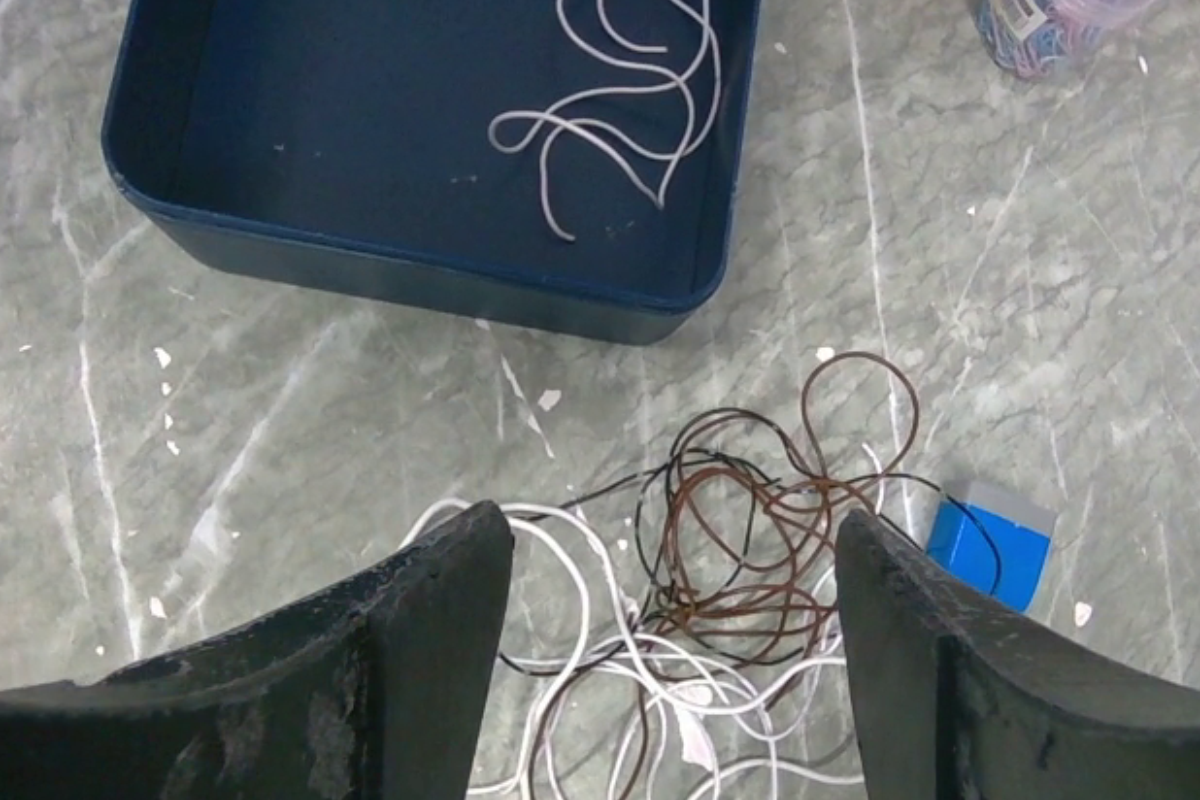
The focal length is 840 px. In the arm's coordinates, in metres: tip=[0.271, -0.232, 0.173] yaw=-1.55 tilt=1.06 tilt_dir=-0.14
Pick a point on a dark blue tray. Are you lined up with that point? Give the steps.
Dark blue tray: at (177, 166)
Going straight down, the gripper lands at: (561, 532)
Gap right in the image: about -0.136 m
Gap up in the image: about 0.121 m
Image right, in the arm's axes = (cos(yaw), sin(yaw)) = (cos(-1.55), sin(-1.55)) = (0.021, -1.000)
Image up, in the arm's axes = (-sin(yaw), cos(yaw)) = (1.000, 0.021)
Move = gap right * image right + gap up * image up = -0.136 * (0.021, -1.000) + 0.121 * (1.000, 0.021) = (0.118, 0.139) m
Target = tip + move = (0.271, -0.232) + (0.118, 0.139) = (0.389, -0.093) m
Distance to move = sqrt(0.118^2 + 0.139^2) = 0.182 m
Lined up (within 0.02 m)? 0.182 >= 0.02, so no
